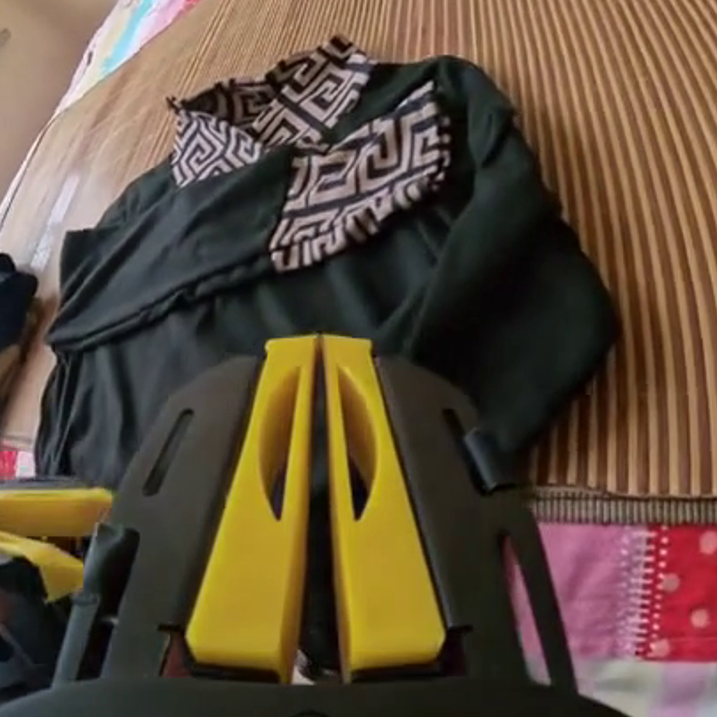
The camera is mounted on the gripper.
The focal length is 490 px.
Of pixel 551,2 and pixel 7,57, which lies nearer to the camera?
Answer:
Pixel 551,2
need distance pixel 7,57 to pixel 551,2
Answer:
About 86.6 inches
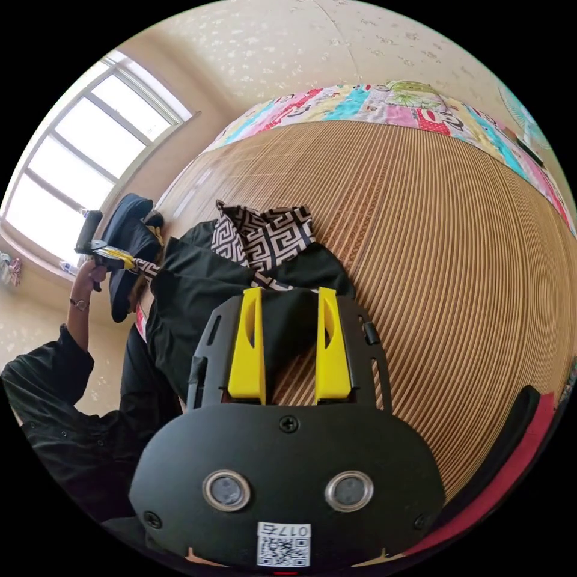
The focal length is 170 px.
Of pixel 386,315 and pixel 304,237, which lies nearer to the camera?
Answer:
Pixel 386,315
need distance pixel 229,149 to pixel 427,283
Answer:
About 39.0 inches
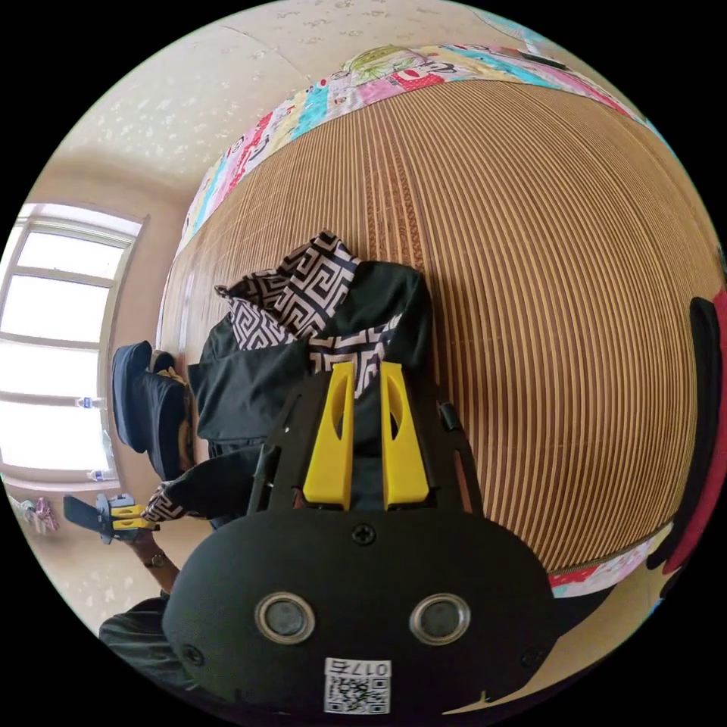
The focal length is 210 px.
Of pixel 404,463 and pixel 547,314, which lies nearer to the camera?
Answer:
Pixel 404,463
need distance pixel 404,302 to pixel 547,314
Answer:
About 5.4 inches
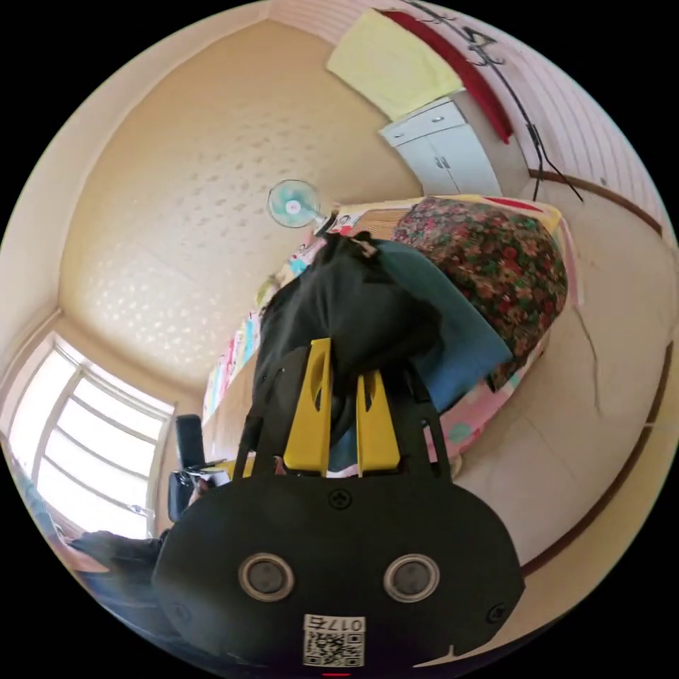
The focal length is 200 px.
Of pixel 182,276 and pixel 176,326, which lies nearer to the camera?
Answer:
Pixel 182,276
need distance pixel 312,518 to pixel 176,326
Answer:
About 96.0 inches
